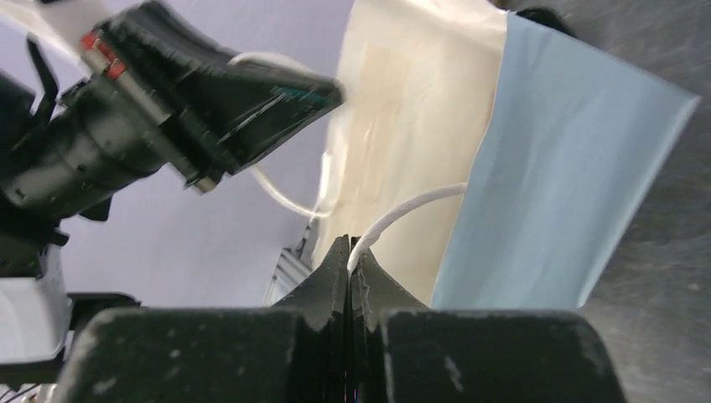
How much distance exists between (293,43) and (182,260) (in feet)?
1.731

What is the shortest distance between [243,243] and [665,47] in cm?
79.1

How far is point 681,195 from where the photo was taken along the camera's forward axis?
0.347 meters

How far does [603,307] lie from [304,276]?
56.9 centimetres

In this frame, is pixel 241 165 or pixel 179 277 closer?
pixel 241 165

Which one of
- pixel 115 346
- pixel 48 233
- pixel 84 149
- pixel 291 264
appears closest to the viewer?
pixel 115 346

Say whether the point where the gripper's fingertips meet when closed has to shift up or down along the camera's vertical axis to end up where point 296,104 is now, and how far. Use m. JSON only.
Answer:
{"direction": "up", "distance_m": 0.077}

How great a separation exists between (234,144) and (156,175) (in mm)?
569

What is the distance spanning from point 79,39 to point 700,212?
490mm

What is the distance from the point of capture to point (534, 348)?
31mm

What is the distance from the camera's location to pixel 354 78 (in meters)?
0.228

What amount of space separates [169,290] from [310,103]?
70.6 centimetres

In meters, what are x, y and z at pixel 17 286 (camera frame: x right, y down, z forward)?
(-0.258, 0.064, 0.276)

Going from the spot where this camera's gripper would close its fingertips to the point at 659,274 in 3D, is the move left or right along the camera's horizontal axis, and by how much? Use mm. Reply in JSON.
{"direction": "right", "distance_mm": 296}

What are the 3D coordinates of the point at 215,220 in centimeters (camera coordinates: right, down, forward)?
(-30.2, 3.8, 78.9)

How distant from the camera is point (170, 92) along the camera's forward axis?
0.194m

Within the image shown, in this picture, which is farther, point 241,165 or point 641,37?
point 641,37

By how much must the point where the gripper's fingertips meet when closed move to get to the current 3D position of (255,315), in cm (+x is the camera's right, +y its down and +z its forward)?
(-0.7, -0.6, -11.6)

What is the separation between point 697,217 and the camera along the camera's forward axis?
33.5cm

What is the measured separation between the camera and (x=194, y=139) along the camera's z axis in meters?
0.210

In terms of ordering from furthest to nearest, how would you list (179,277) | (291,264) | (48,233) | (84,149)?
(291,264) → (179,277) → (48,233) → (84,149)

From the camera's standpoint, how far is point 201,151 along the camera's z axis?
217 millimetres

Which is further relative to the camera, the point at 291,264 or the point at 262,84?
the point at 291,264

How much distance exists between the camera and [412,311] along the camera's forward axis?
3.4 centimetres

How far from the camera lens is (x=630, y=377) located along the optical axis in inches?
13.58

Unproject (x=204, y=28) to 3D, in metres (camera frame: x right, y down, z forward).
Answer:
(-0.285, -0.332, 0.685)

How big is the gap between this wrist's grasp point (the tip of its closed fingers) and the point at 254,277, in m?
0.786
